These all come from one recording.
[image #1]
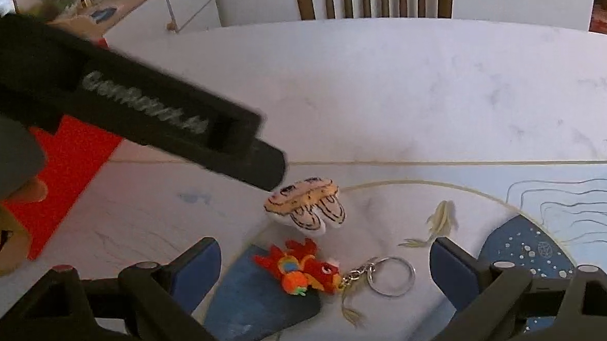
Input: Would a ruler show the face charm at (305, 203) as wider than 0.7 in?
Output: Yes.
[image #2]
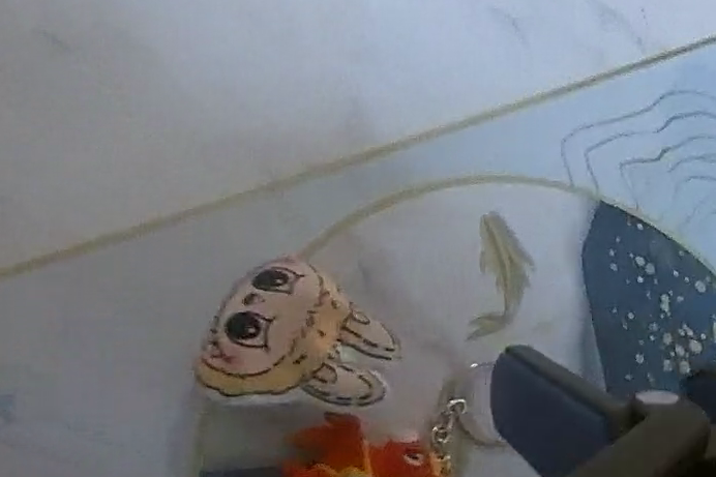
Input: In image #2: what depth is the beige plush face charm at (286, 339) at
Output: The depth is 8.1 in.
